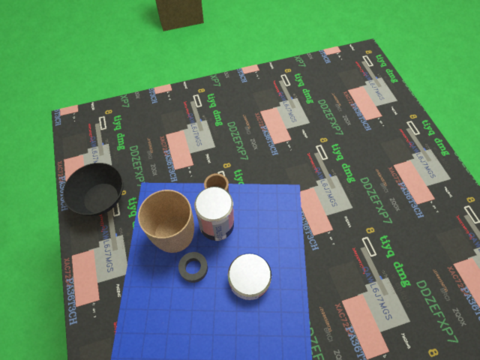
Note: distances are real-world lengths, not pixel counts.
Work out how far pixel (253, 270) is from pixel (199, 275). 11 cm
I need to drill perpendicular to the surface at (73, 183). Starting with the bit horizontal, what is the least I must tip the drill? 22 deg
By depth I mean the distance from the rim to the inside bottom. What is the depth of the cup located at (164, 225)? 10 cm
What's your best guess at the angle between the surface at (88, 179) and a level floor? 59 deg
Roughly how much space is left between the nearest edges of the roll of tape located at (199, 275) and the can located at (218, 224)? 4 cm
